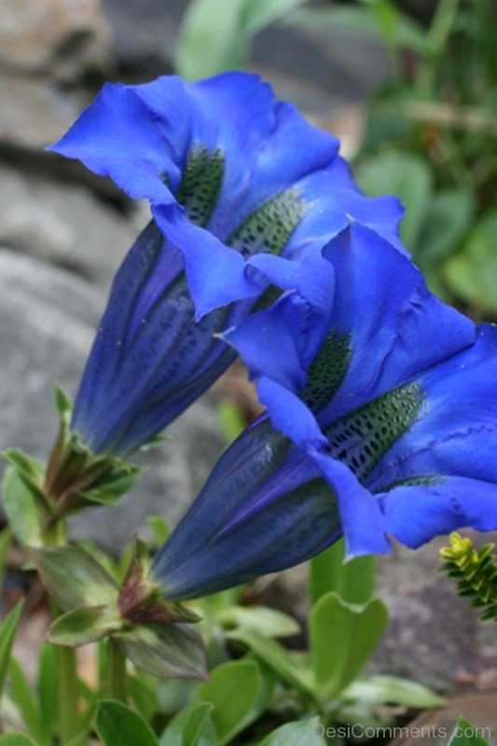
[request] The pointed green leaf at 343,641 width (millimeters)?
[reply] 10 mm
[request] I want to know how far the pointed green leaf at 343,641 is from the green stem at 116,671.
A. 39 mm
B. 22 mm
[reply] A.
